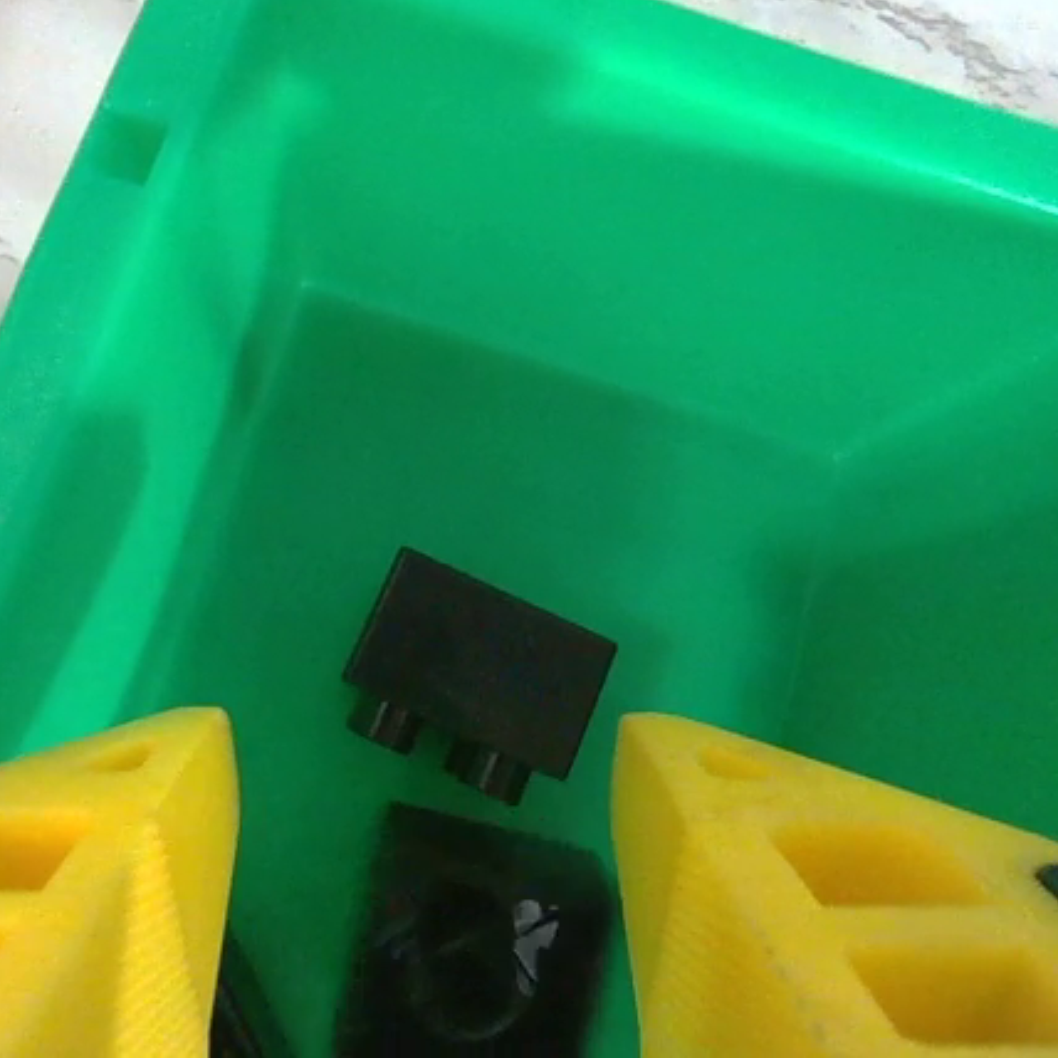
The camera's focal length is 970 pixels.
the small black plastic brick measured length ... 3.1 cm
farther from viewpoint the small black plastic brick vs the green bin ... The small black plastic brick
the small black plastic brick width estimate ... 2.0 cm
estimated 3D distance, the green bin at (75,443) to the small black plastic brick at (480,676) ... 6.3 cm
